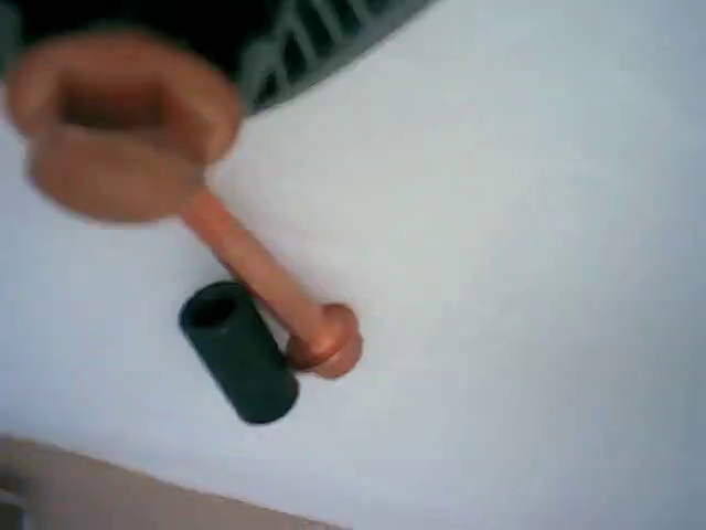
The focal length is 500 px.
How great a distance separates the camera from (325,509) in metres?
0.20

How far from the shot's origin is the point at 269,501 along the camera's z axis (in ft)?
0.67

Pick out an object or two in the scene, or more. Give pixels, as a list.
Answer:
- sleeve (238,353)
